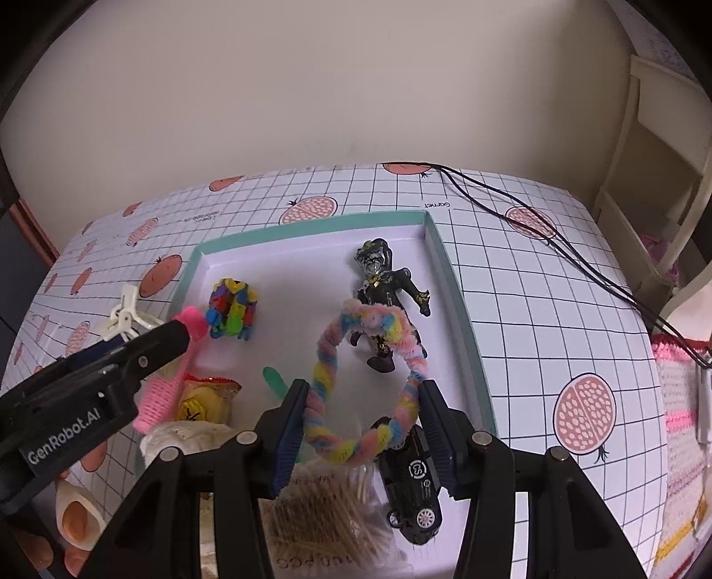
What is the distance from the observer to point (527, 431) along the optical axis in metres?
0.15

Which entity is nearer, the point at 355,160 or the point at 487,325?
the point at 487,325

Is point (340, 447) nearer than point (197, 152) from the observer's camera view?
Yes

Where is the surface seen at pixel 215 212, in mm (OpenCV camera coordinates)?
(-205, -144, 329)

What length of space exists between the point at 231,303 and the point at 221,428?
9.2 centimetres

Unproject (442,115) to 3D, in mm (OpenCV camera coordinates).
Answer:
(117, -287, 306)

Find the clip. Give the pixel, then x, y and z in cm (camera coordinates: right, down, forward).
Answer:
(127,312), at (-12.4, -0.1, 10.6)

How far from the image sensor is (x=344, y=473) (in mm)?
116

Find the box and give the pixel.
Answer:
[441,267]

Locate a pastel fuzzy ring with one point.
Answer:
(370, 388)

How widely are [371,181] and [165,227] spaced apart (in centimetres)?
32.2

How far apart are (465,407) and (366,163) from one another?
0.34 metres

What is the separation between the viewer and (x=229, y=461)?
0.06 metres

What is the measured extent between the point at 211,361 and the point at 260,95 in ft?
1.29

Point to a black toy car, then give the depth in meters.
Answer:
(414, 490), 0.111 meters

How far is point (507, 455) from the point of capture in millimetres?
62

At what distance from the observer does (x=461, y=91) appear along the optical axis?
270 millimetres

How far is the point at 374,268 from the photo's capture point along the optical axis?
19.5 cm

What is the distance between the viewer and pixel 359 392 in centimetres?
17.4

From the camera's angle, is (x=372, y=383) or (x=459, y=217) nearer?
(x=372, y=383)

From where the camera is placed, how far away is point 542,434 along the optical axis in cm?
14.3
